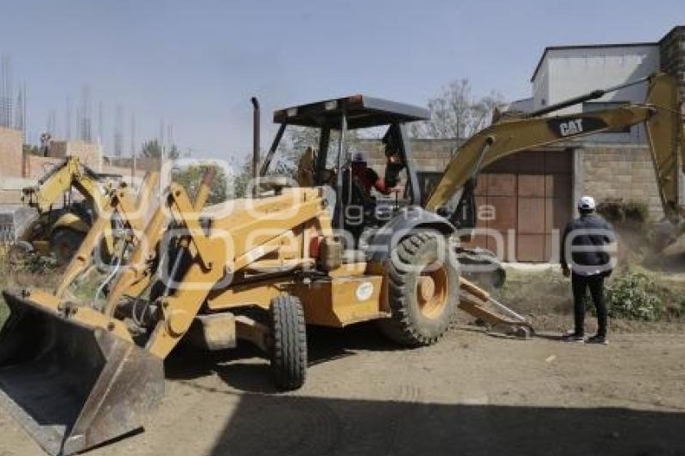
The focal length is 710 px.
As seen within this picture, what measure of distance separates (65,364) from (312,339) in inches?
120

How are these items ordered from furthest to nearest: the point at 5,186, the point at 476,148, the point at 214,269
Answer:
the point at 5,186
the point at 476,148
the point at 214,269

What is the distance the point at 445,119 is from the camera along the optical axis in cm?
3846

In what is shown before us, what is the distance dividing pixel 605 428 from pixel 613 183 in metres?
12.5

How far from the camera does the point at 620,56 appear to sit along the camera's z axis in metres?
23.3

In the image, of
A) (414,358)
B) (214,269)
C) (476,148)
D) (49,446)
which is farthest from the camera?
(476,148)

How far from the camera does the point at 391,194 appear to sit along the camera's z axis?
806 cm

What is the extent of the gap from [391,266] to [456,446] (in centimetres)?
272

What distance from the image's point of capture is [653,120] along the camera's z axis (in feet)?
30.4

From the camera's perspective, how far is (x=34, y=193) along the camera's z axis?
505 inches

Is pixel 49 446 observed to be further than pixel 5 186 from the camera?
No

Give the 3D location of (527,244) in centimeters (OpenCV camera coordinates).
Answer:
(431, 39, 1660)

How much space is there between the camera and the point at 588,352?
7.56 meters

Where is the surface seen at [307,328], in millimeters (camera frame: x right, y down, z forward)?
(-401, 1168, 8241)

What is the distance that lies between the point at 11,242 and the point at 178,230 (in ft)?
36.5

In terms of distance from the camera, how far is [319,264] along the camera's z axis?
22.6 feet

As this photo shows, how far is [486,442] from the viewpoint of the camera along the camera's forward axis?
4822mm

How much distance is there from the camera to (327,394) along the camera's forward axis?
235 inches

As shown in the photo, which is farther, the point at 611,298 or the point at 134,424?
the point at 611,298

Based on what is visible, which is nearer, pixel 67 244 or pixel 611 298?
pixel 611 298

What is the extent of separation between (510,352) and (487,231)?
9451 mm

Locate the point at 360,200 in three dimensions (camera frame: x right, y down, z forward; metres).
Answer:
(0.20, -0.30, 7.74)

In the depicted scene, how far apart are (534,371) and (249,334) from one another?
2.72 m
